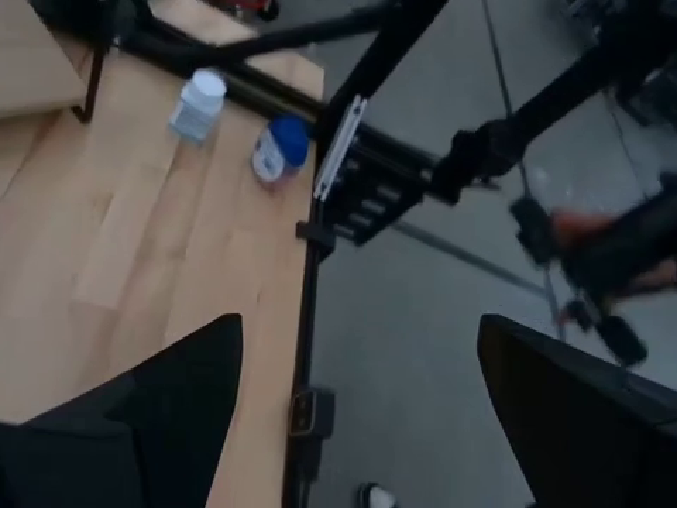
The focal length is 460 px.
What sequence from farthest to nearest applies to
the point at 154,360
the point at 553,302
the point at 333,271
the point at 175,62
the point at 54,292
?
the point at 553,302, the point at 333,271, the point at 175,62, the point at 54,292, the point at 154,360

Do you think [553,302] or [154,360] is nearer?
[154,360]

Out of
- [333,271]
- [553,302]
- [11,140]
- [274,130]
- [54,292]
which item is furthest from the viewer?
[553,302]

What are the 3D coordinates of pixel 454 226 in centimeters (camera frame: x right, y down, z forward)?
(59.2, -14.0, 235.5)

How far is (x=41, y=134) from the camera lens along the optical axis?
0.489 metres

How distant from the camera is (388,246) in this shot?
2.010 m

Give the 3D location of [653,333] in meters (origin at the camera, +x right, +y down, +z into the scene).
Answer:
(1.928, 0.488, 2.825)

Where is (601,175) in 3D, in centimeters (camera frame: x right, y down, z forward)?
(211.2, -62.9, 371.8)

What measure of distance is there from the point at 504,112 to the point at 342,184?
2920mm

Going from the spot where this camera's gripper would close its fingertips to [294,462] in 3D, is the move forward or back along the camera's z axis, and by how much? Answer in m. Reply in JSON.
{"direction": "forward", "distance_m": 0.364}

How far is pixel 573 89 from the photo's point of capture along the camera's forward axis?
639mm

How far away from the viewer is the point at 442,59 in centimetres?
317.4

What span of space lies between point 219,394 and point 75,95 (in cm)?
51.1

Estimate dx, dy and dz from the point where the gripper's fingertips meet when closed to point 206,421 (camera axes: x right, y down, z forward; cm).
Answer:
(-3.1, 1.0, -2.8)

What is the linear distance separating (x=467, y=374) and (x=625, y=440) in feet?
6.440

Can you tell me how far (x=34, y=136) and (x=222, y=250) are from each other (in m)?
0.236

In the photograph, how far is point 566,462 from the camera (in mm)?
76

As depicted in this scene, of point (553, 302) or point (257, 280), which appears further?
point (553, 302)

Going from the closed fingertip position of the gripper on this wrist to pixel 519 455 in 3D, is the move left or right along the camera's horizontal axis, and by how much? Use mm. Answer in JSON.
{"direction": "right", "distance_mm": 29}

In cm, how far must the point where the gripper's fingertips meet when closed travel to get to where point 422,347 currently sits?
179.0

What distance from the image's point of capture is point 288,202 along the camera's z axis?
63.9 cm

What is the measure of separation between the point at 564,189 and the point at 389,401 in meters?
2.351

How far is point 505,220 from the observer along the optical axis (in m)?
2.642

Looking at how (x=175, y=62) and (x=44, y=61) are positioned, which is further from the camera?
(x=175, y=62)

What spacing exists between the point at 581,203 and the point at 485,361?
360.6cm

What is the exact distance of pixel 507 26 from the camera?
4241mm

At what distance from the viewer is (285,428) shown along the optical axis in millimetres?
488
